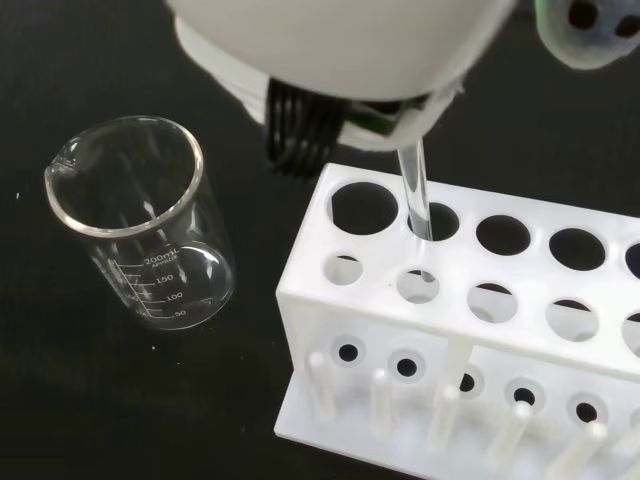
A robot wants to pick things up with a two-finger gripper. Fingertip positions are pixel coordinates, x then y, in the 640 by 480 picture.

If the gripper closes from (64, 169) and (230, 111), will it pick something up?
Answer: No

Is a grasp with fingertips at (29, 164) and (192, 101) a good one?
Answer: No

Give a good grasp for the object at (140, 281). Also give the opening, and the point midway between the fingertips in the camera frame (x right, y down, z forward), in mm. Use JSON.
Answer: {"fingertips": [[50, 249], [230, 171]], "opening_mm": 90, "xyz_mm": [-85, -15, 292]}

